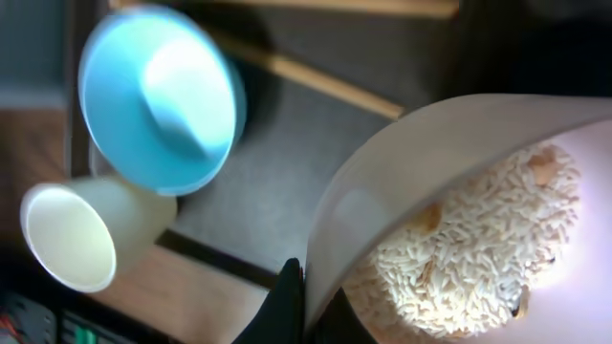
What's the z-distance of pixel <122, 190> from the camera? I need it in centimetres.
The camera is 22.6 centimetres from pixel <122, 190>.

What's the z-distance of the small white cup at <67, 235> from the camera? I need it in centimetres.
The camera is 22.5 centimetres from the small white cup at <67, 235>.

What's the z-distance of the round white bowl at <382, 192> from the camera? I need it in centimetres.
The camera is 7.4 centimetres from the round white bowl at <382, 192>.

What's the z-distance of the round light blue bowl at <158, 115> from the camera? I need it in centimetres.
The camera is 25.6 centimetres from the round light blue bowl at <158, 115>.

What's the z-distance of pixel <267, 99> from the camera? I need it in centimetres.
The camera is 23.6 centimetres from pixel <267, 99>.

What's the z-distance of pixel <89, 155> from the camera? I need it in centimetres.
The camera is 28.8 centimetres from pixel <89, 155>.

